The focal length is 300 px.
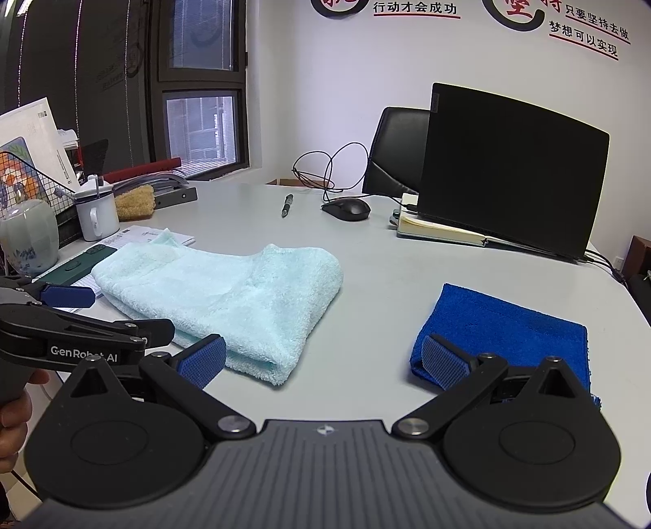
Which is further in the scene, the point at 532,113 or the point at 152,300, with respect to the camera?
the point at 532,113

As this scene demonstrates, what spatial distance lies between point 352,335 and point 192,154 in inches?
61.07

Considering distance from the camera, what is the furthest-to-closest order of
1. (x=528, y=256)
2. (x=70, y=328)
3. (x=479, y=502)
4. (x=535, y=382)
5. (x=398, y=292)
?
(x=528, y=256) > (x=398, y=292) > (x=70, y=328) > (x=535, y=382) > (x=479, y=502)

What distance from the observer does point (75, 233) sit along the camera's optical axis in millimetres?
508

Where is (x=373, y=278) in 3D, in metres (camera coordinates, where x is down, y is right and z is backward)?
(0.017, 0.061, -0.359)

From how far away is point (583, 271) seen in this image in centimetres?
35.3

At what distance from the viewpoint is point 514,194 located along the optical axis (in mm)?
392

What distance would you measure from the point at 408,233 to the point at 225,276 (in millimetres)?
283

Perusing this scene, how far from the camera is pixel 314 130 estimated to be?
1823 millimetres

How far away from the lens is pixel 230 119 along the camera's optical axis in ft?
5.459

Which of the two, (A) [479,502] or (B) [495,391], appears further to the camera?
(B) [495,391]

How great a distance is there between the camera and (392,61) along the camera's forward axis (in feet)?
4.743

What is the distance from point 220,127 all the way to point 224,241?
146.2 cm

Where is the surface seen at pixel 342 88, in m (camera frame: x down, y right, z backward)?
(-1.063, 0.125, -1.631)

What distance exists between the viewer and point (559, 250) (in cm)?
38.5

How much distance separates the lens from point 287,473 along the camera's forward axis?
43mm

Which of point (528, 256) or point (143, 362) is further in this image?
point (528, 256)

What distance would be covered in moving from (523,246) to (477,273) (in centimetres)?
13.8

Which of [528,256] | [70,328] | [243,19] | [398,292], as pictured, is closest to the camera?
[70,328]

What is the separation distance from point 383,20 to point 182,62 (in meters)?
1.154

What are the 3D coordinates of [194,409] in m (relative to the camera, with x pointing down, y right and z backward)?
(0.034, -0.030, -0.061)

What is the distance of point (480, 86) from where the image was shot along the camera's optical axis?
1.309m

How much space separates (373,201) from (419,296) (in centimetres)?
38.2
